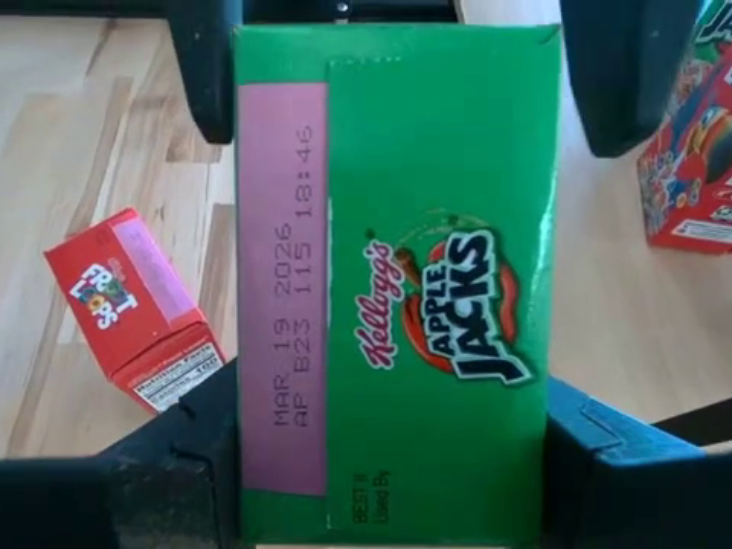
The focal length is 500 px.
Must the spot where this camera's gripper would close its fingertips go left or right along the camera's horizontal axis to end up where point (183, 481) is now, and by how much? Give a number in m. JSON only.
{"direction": "left", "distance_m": 0.021}

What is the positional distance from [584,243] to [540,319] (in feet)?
0.912

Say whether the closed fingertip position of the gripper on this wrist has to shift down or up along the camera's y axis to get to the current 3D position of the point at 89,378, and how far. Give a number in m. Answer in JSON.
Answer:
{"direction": "down", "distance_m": 0.046}

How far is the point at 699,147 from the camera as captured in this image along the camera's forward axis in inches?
11.29

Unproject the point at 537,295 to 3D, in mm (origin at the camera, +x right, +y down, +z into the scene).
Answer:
(22, 3, 66)

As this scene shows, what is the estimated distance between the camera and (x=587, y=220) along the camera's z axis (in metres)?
0.328

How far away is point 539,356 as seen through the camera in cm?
6.7

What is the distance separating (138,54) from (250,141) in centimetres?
45.8

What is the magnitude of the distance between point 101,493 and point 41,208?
388mm

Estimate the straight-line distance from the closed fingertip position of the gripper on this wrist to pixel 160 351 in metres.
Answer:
0.113

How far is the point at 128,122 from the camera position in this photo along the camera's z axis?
39.4 centimetres

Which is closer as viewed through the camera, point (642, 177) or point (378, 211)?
point (378, 211)

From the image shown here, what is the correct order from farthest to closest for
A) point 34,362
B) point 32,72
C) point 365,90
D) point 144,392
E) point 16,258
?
point 32,72
point 16,258
point 34,362
point 144,392
point 365,90

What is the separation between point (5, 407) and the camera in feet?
0.912

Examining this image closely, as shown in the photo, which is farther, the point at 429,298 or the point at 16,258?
the point at 16,258

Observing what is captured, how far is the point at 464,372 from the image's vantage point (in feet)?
0.216

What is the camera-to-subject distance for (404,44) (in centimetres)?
6.2

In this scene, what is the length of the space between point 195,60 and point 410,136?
31 mm

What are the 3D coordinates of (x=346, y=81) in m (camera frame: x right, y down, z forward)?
(-0.002, -0.024, 0.062)

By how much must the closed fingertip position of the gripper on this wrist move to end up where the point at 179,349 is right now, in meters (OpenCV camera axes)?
(-0.077, 0.012, 0.085)

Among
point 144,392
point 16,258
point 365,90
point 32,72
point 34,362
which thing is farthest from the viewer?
point 32,72

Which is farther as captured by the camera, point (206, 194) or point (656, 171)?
point (206, 194)

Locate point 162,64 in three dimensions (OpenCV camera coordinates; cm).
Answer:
(-18.4, -18.9, 43.0)

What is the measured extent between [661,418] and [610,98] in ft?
0.812

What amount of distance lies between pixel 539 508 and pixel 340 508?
1.11 inches

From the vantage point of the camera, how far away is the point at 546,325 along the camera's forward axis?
66mm

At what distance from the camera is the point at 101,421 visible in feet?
0.920
